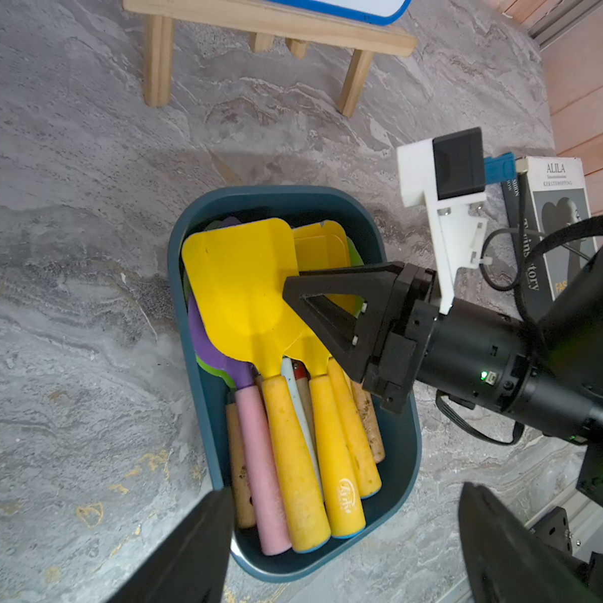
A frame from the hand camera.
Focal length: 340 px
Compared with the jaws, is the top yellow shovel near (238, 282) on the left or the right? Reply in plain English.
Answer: That's left.
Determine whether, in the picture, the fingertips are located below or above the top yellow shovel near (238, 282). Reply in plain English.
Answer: In the picture, the fingertips are below the top yellow shovel near (238, 282).
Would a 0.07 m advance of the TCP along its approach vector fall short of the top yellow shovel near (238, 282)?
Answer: yes
